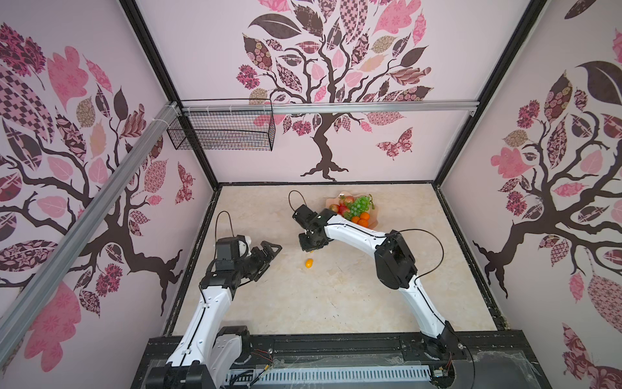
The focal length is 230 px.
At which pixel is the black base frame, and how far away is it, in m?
(474, 365), 0.693 m
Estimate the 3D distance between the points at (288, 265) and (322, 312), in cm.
22.6
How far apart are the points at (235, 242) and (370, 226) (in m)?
0.596
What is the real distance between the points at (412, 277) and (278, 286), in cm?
50.7
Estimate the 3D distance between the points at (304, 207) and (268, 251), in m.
0.184
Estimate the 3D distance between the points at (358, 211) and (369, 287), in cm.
32.7
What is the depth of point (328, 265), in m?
0.944
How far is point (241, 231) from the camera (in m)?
1.059
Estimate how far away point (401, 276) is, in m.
0.587
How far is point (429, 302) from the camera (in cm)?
63.4
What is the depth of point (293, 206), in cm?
114.1
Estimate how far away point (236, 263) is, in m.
0.682
